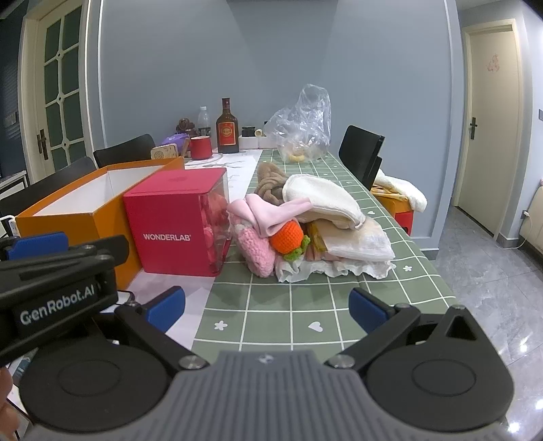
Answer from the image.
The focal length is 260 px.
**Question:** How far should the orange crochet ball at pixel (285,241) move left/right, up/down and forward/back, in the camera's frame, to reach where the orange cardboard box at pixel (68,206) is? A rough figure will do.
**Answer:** left by 395 mm; up by 57 mm; forward by 56 mm

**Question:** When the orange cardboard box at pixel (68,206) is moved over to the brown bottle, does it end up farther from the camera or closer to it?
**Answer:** farther

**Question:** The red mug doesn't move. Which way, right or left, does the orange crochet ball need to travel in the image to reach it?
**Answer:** left

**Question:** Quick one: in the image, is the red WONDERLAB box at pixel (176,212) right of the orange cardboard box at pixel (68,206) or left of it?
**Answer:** right

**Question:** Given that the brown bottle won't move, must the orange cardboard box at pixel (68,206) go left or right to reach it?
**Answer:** right

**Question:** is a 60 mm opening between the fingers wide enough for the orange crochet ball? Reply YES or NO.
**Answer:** YES

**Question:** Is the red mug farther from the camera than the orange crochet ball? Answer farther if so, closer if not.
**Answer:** farther

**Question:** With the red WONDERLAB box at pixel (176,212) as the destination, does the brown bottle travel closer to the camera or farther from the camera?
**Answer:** closer

